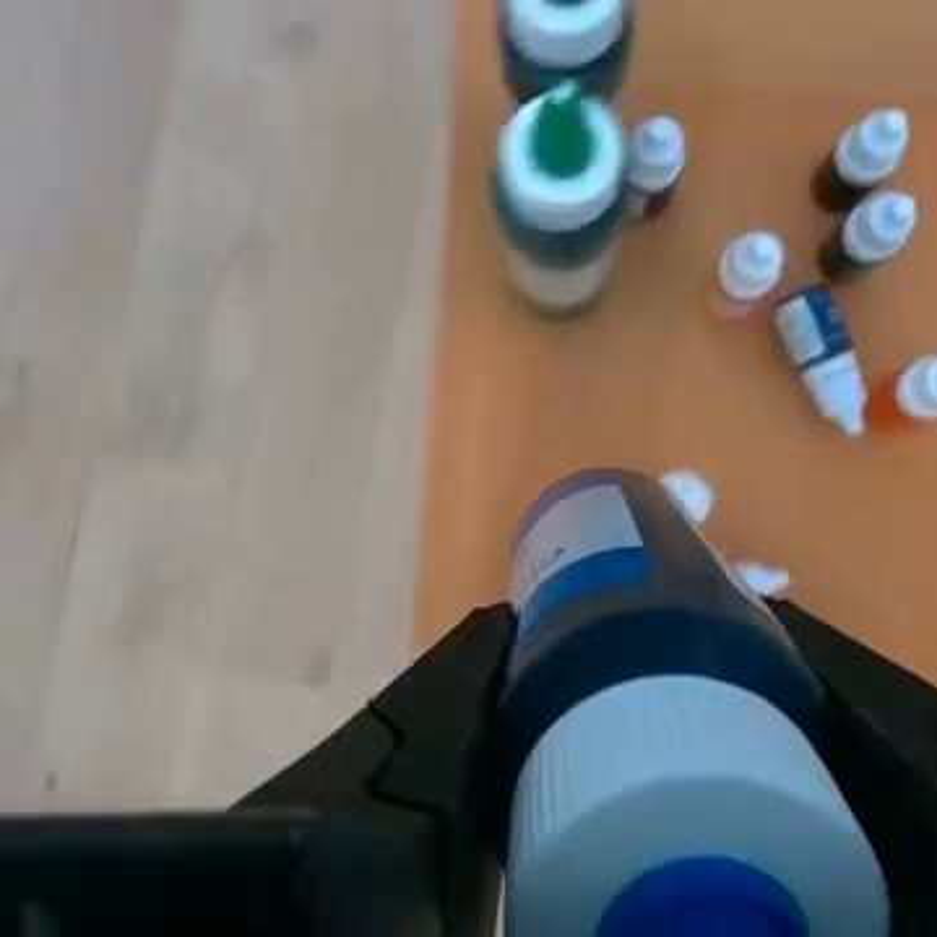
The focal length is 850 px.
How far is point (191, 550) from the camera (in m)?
0.28
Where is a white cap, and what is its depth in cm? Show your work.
Position in the image: (750, 264)
Edges: (750, 232), (750, 300)
Size in the image = 300 - 232 = 68 px
Actual size ~ 2.0 cm
Distance from the camera = focal length * actual size / size in the image = 850 * 2.0 / 68 = 25.0 cm
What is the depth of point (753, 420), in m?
0.28
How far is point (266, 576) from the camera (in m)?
0.28
